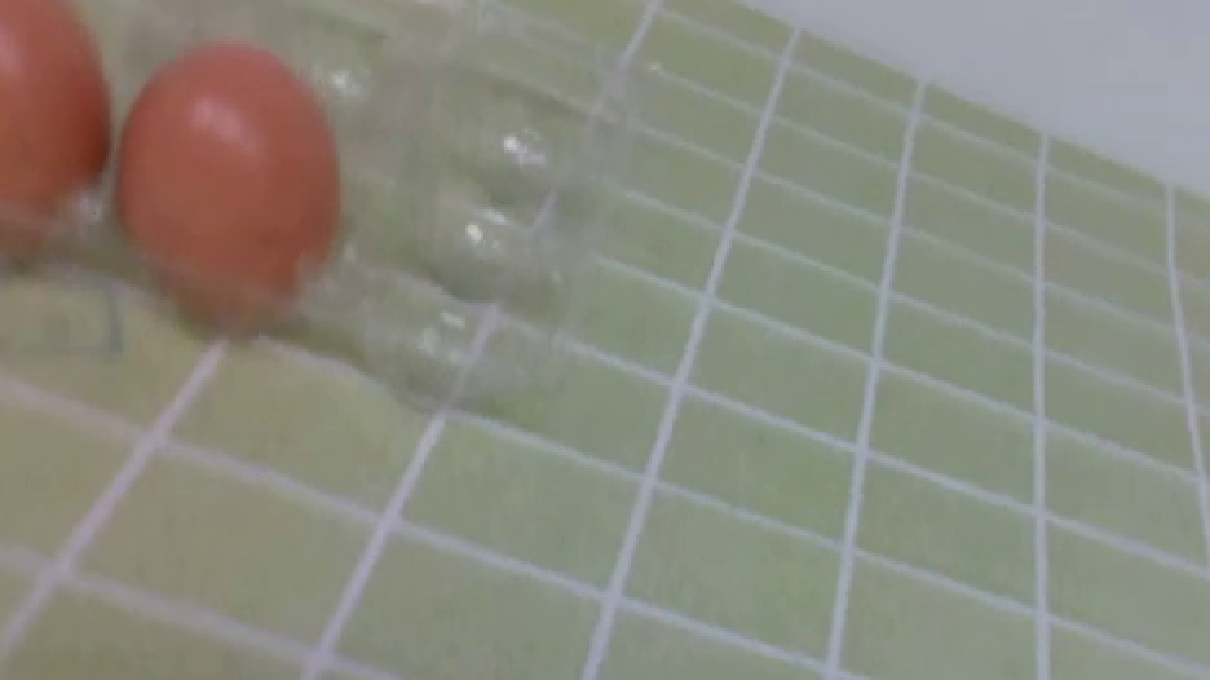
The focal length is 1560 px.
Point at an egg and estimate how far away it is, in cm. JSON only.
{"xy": [228, 166], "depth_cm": 31.5}
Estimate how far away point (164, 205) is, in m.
0.32
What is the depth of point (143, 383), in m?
0.33
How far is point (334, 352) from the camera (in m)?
0.35
